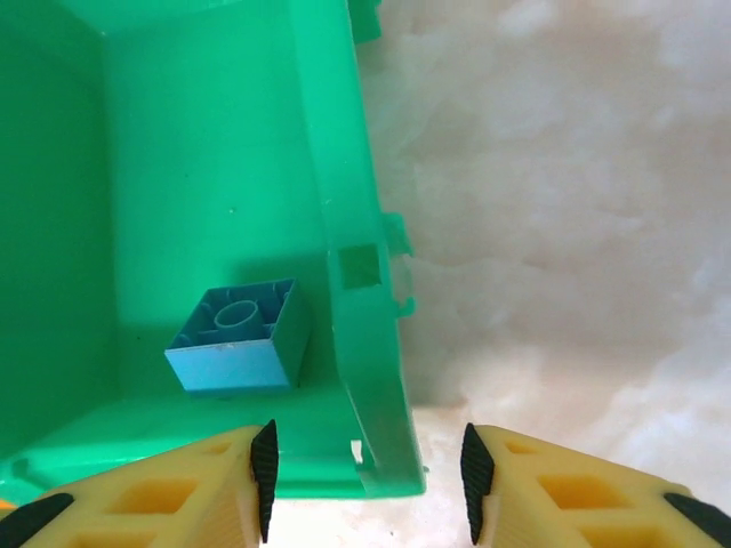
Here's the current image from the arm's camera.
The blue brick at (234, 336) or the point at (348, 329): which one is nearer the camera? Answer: the point at (348, 329)
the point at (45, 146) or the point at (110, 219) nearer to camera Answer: the point at (45, 146)
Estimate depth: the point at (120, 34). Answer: around 17 centimetres
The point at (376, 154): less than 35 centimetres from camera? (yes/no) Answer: yes
